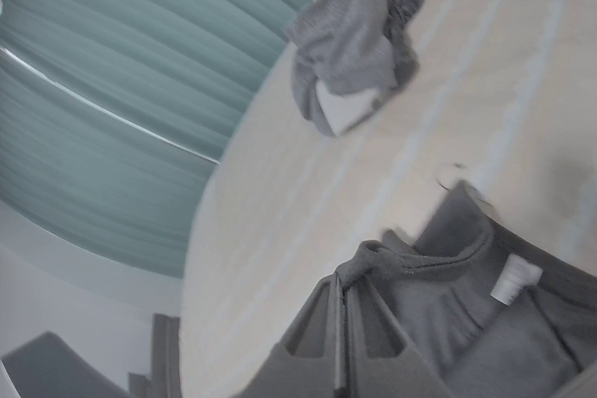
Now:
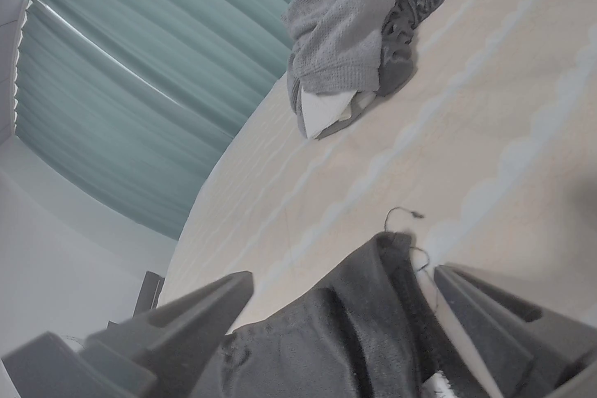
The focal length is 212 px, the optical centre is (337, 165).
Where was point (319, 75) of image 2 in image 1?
[347, 77]
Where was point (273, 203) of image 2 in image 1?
[312, 199]
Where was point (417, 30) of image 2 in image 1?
[407, 32]
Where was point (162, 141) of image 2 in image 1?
[145, 176]
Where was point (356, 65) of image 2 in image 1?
[378, 66]
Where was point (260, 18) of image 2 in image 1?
[226, 36]
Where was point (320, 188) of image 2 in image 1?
[363, 172]
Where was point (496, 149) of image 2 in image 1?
[499, 112]
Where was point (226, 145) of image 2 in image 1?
[211, 167]
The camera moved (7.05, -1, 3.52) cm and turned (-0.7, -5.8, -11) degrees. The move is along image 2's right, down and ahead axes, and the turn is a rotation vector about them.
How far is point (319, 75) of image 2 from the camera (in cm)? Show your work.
Same point in image 1: (347, 77)
Lens distortion: small
Corrected for the turn = (347, 77) rotated by (0.7, 5.8, 11) degrees = (386, 78)
Shift in x = 386 − 319 = 67 px
Pixels from centre = 386 − 337 = 49 px
Depth = (focal length × move right − pixels from centre × move ahead) ÷ shift = (212 × 7.05 − 49 × 3.52) ÷ 67 = (1494.6 − 172.48) ÷ 67 = 1322.12 ÷ 67 = 19.7 cm
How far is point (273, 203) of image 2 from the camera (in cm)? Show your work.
Same point in image 1: (312, 199)
Lens distortion: small
Corrected for the turn = (312, 199) rotated by (0.7, 5.8, 11) degrees = (328, 193)
Shift in x = 328 − 273 = 55 px
Pixels from centre = 328 − 337 = -9 px
Depth = (focal length × move right − pixels from centre × move ahead) ÷ shift = (212 × 7.05 − (-9) × 3.52) ÷ 55 = (1494.6 − (-31.68)) ÷ 55 = 1526.28 ÷ 55 = 27.8 cm
